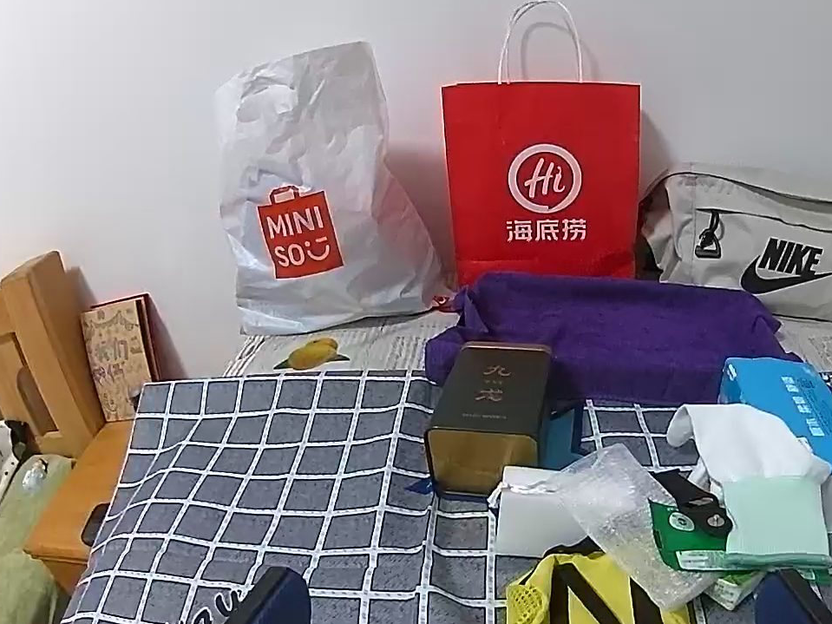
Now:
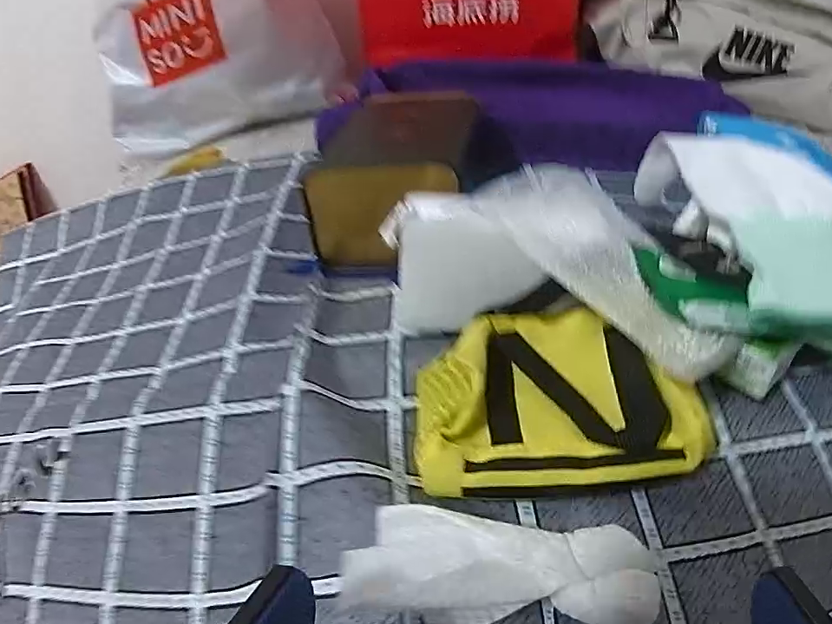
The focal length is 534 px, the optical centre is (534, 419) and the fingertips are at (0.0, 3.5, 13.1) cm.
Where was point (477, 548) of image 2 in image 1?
out of view
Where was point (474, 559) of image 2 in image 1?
out of view
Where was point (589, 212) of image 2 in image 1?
[623, 484]
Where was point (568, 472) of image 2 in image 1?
out of view
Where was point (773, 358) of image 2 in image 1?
[740, 585]
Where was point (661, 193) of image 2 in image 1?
[685, 443]
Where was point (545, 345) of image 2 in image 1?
[590, 573]
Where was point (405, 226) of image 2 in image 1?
[502, 495]
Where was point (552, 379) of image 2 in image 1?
[592, 597]
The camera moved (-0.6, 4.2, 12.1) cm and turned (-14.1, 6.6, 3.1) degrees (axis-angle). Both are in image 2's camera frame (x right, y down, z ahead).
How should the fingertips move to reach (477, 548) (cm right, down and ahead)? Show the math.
In image 1: out of view, so can't triangulate
Estimated depth: about 15.1 cm
Right of the camera = (x - centre x) * depth / focal length = (477 - 534) * 15.1 / 534 = -1.6 cm
Down from the camera = (y - centre y) * depth / focal length = (548 - 419) * 15.1 / 534 = 3.6 cm
Offset = (right, down, depth) - fingertips = (-1.6, 3.6, 15.1) - (0.0, 3.5, 13.1) = (-1.6, 0.1, 2.0) cm
Is that point where the fingertips would close? no
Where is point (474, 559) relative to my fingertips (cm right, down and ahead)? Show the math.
In image 1: out of view, so can't triangulate
Estimated depth: about 15.0 cm
Right of the camera = (x - centre x) * depth / focal length = (474 - 534) * 15.0 / 534 = -1.7 cm
Down from the camera = (y - centre y) * depth / focal length = (559 - 419) * 15.0 / 534 = 3.9 cm
Offset = (right, down, depth) - fingertips = (-1.7, 3.9, 15.0) - (0.0, 3.5, 13.1) = (-1.7, 0.4, 1.9) cm
Is that point where the fingertips would close? no
